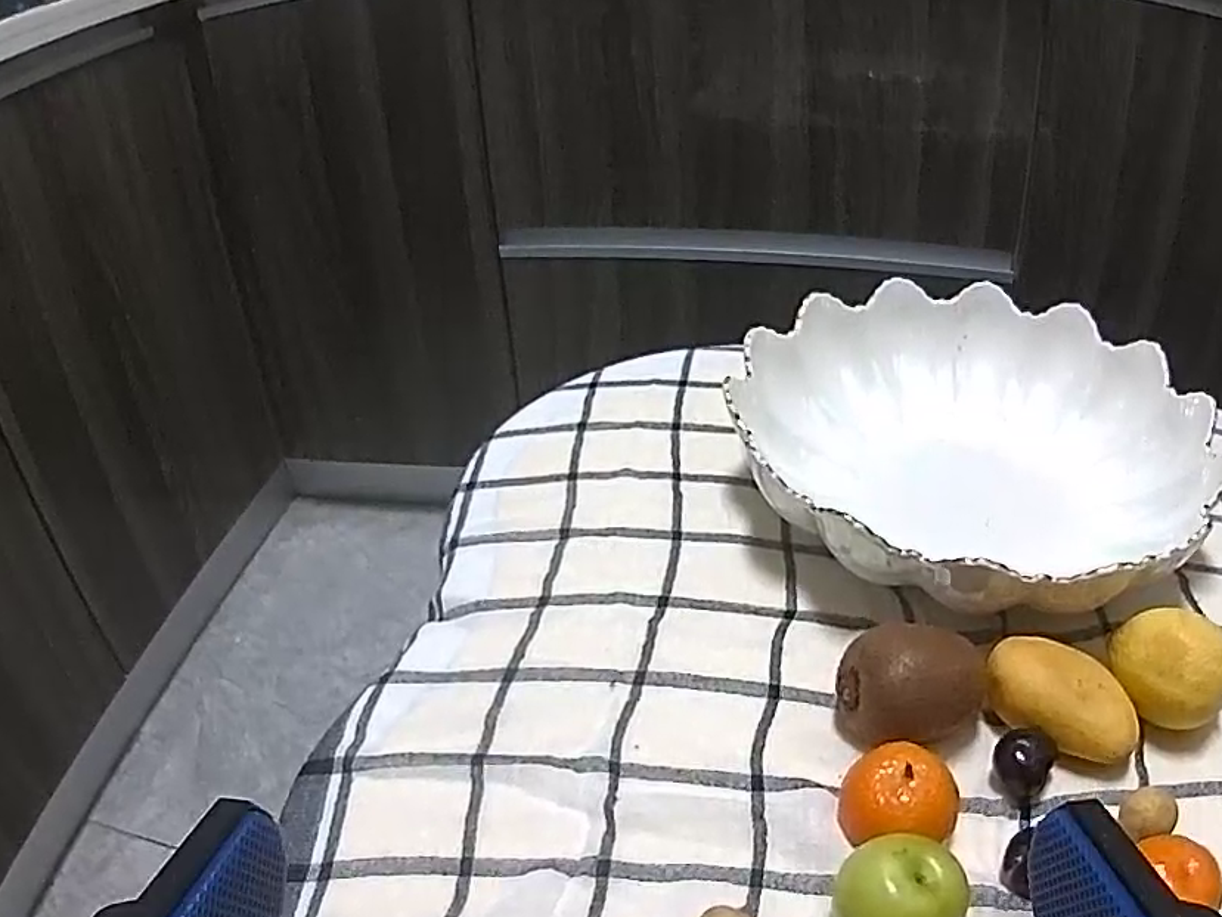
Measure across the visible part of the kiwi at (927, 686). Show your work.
True span: about 6.4 cm
Opposite edges: (834, 686), (985, 686)
Span in the image = 985 - 834 = 151 px
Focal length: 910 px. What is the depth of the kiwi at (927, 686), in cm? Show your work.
Depth = focal length * true span / span in the image = 910 * 6.4 / 151 = 38.6 cm
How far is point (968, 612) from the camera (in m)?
0.418
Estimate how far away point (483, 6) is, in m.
0.825
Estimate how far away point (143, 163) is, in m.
0.861
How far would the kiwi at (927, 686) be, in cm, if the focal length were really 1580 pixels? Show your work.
Depth = focal length * true span / span in the image = 1580 * 6.4 / 151 = 67.0 cm
